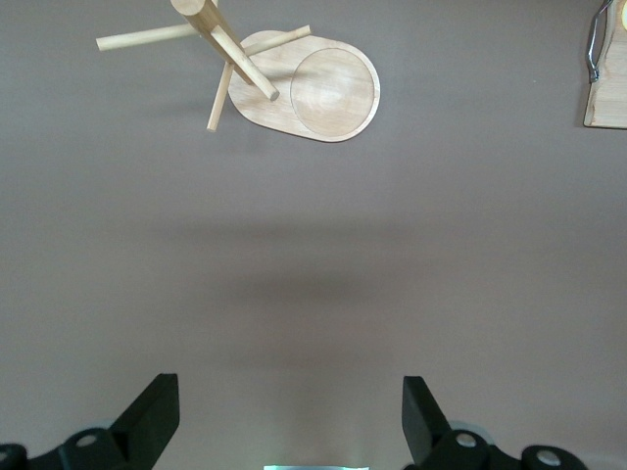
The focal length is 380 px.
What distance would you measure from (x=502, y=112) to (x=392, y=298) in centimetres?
32.9

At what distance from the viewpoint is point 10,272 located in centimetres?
59.6

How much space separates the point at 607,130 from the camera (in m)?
0.568

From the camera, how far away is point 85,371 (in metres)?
0.641

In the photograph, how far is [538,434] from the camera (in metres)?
0.690

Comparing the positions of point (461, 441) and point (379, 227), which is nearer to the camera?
point (461, 441)

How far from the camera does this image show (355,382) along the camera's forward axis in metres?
0.657

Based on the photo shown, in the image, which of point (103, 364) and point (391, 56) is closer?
point (391, 56)

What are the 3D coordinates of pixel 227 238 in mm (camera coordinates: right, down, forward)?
(-139, -1, 593)

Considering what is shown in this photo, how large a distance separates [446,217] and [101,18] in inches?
22.54

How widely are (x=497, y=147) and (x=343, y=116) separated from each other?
9.38 inches

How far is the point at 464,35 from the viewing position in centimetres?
53.3

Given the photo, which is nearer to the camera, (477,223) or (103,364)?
(477,223)

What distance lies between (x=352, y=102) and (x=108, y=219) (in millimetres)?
409

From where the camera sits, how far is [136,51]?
0.528 metres

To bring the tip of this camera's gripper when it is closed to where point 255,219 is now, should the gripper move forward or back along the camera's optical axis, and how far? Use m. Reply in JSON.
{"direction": "forward", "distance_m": 0.423}

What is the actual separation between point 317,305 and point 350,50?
0.388 meters

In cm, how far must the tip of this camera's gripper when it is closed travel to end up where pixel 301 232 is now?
43.6

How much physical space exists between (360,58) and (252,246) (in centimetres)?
31.7

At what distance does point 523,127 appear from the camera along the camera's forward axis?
1.852 feet

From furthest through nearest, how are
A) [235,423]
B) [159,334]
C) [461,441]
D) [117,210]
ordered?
[235,423], [159,334], [117,210], [461,441]

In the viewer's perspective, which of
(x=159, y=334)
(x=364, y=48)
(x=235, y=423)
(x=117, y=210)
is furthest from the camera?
(x=235, y=423)

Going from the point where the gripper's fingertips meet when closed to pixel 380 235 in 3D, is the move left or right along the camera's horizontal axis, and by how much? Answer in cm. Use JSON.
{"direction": "right", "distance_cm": 11.1}

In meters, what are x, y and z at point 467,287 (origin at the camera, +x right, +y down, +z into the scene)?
(0.248, 0.079, 0.621)

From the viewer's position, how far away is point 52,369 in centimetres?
63.8

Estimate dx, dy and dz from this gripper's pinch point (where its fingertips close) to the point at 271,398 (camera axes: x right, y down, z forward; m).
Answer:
(-0.068, 0.215, 0.497)

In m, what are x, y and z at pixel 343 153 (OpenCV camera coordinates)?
(0.040, -0.128, 0.567)
